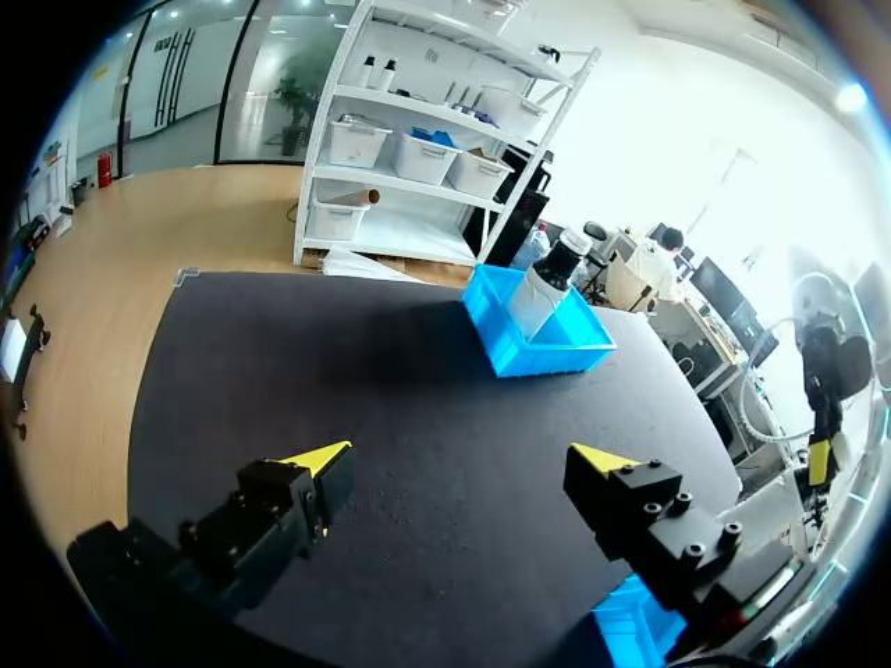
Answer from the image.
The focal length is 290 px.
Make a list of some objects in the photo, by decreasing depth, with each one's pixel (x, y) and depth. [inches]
- white metal shelf: [386, 233], 65.3 in
- white plastic storage bin: [474, 174], 53.2 in
- white plastic storage bin: [333, 221], 52.4 in
- cardboard tube: [368, 196], 50.3 in
- white metal shelf: [380, 176], 48.1 in
- white plastic storage bin: [416, 159], 47.7 in
- white plastic storage bin: [515, 114], 45.2 in
- white metal shelf: [444, 113], 43.3 in
- white plastic storage bin: [352, 144], 42.7 in
- blue plastic bin: [574, 338], 20.8 in
- white bottle with black cap: [547, 281], 14.1 in

